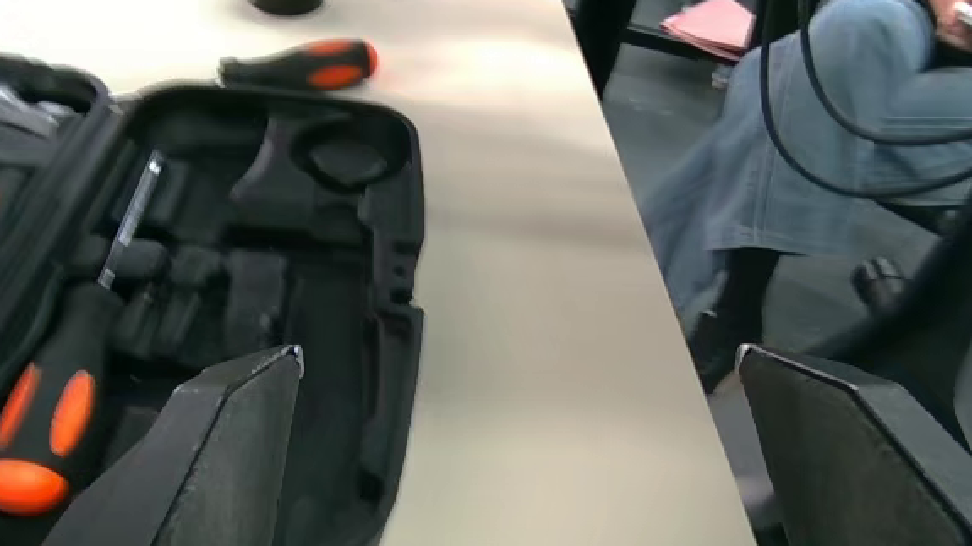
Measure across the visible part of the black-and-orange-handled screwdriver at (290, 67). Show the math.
Actual size: about 9.3 cm
Opposite edges: (220, 75), (378, 59)
Size in the image = sqrt((378 - 220)^2 + (75 - 59)^2) = 159 px
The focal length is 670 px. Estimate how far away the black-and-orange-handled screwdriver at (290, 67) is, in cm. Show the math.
Depth = focal length * actual size / size in the image = 670 * 9.3 / 159 = 39.2 cm
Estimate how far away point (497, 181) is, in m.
0.356
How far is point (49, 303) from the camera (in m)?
0.235
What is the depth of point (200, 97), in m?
0.322
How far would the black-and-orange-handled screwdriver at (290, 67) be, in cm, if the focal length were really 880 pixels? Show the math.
Depth = focal length * actual size / size in the image = 880 * 9.3 / 159 = 51.5 cm
